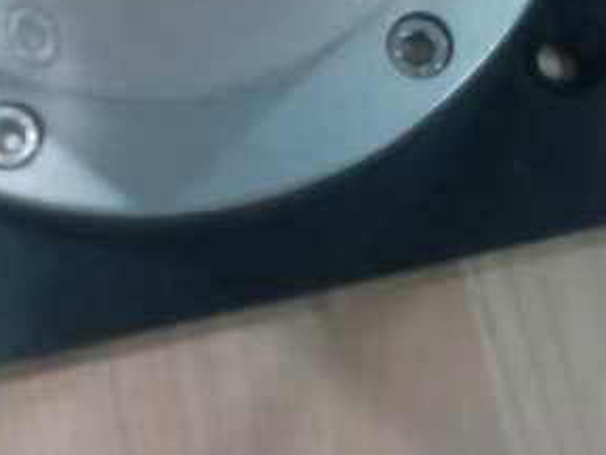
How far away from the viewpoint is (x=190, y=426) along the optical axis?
0.584ft

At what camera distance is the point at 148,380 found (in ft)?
0.586

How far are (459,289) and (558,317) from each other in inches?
0.58

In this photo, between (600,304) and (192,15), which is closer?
(192,15)

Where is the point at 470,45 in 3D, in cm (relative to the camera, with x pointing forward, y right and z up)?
(17.3, 2.2, 2.4)

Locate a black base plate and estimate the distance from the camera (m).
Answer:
[167, 258], 0.178 m

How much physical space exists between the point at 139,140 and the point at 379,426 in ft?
0.171

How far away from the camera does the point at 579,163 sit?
18.4 centimetres

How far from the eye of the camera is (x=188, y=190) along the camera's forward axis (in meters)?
0.167

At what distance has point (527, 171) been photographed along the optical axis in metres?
0.183

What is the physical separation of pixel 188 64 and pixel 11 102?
2.5cm

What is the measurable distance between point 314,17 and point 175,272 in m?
0.041

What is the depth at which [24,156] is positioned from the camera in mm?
167

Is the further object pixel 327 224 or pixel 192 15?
pixel 327 224

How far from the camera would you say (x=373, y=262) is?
0.180 metres

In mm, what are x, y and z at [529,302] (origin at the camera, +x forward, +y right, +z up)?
(184, 33, -11)

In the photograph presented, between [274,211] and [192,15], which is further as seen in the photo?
[274,211]

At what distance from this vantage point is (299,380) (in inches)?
7.09

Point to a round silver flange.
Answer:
(188, 60)
